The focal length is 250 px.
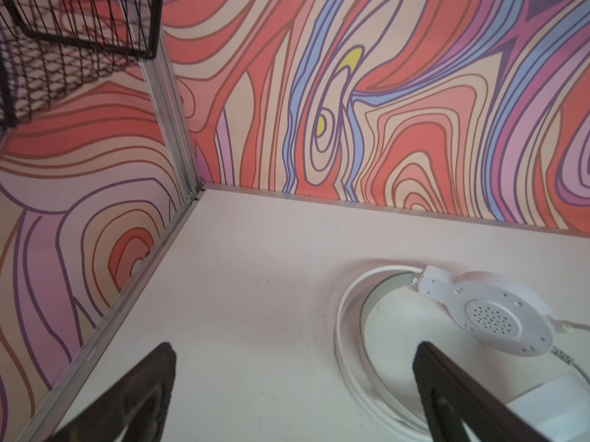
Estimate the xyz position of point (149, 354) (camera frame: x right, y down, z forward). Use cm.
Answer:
(-5.2, 4.5, 9.0)

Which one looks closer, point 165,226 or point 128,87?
point 128,87

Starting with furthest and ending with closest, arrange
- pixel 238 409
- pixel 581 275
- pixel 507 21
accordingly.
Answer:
1. pixel 581 275
2. pixel 507 21
3. pixel 238 409

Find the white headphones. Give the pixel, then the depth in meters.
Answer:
(490, 318), 0.284 meters

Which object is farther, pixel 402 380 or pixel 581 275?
pixel 581 275

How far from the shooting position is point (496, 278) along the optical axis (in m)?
0.270

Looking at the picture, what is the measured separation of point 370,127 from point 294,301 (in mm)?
303

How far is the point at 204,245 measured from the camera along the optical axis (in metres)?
0.411

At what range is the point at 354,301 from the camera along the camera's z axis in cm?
35.2

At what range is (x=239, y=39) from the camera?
14.92 inches

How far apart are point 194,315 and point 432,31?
0.490 meters

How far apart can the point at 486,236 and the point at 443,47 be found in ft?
1.005

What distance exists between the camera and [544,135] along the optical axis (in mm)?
400

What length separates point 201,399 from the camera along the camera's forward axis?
0.878 feet

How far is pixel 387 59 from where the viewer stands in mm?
369

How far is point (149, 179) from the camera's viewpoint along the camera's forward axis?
0.432 meters

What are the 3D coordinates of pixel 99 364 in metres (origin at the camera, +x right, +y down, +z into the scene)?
(-0.226, 0.155, 0.288)

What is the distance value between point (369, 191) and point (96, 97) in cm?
46.1
